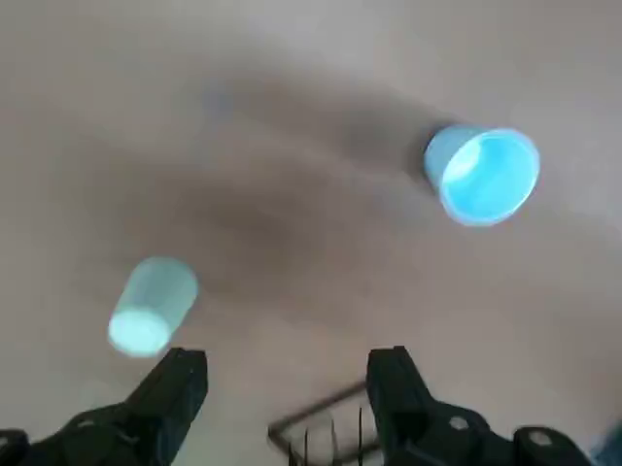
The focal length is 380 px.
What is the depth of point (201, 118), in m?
0.349
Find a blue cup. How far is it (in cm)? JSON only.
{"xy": [482, 170], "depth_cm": 36.0}
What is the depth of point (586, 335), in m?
0.497
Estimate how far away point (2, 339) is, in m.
0.452
